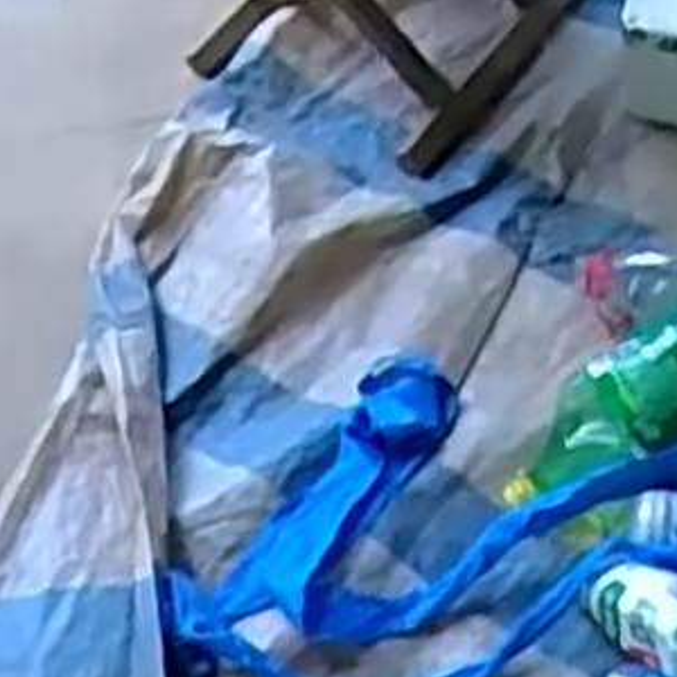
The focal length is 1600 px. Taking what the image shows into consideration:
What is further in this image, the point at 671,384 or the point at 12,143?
the point at 12,143

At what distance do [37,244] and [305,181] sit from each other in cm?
27.0

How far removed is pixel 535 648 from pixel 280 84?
2.238 feet

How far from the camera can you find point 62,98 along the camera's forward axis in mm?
1676

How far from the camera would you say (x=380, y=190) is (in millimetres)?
1525

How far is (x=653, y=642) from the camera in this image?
1096 mm

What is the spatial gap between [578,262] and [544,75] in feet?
0.90

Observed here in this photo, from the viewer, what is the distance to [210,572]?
1274mm

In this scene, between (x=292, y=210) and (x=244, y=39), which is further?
(x=244, y=39)

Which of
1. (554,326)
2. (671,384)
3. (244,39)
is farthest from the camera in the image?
(244,39)

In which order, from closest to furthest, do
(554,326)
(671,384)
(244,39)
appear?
(671,384) → (554,326) → (244,39)

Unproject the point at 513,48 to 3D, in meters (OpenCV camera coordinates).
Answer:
(0.179, -0.297, 1.621)

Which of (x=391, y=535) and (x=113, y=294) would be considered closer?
(x=391, y=535)

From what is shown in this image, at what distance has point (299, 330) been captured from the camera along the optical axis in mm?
1433

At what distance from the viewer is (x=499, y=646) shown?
1196 mm

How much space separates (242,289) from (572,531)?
38.9cm

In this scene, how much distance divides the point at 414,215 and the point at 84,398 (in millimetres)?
351

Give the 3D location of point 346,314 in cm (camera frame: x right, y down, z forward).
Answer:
(0.7, -2.2, 143.9)

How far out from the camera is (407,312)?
56.33 inches

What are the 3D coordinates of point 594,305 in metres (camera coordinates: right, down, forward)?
(0.225, -0.029, 1.398)

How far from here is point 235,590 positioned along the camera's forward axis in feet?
4.14

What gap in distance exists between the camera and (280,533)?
128.4 cm

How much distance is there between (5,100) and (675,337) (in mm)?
814
